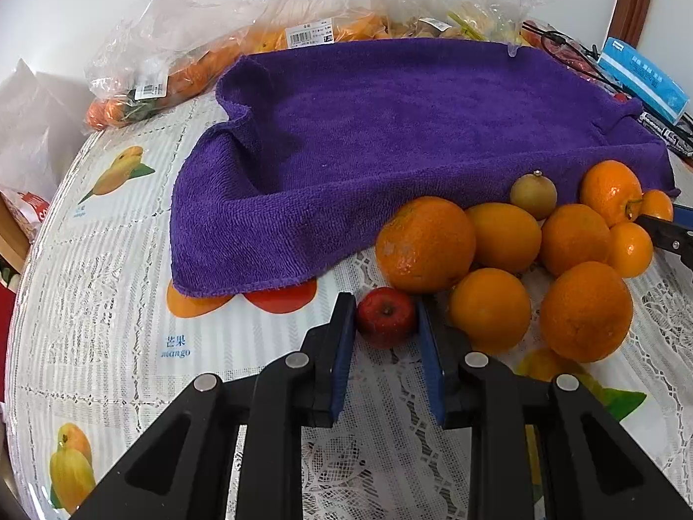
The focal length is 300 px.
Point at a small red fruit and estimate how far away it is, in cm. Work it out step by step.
Pixel: (386, 315)
Edges: (384, 349), (388, 287)
Span in pixels = sqrt((388 - 384)^2 + (349 - 287)^2) = 62 px
Actual span: about 2.4 cm
Distance from the camera = focal length * actual span / span in pixels = 300 * 2.4 / 62 = 11.6 cm
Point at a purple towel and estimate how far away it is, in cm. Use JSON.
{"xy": [415, 130], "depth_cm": 20.9}
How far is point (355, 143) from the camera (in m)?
0.196
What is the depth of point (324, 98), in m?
0.237
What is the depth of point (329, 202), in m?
0.122
